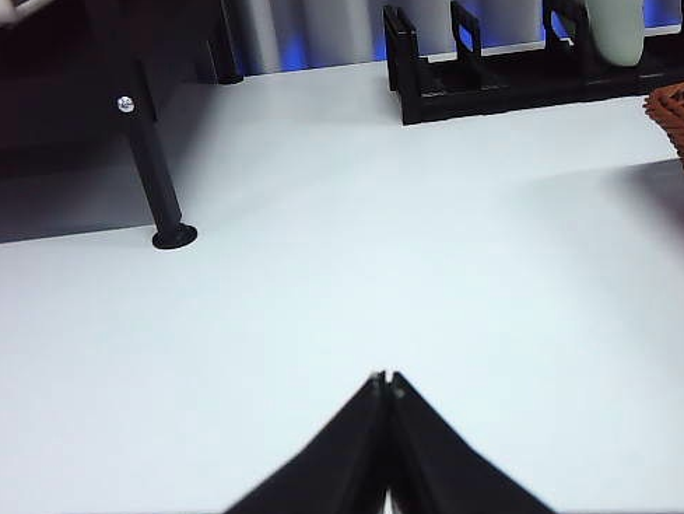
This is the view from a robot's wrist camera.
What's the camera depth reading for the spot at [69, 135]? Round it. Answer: 37 cm
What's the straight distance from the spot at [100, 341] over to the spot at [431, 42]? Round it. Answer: 57 cm
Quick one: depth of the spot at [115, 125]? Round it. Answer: 37 cm
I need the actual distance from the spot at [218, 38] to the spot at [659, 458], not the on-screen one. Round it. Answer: 63 cm
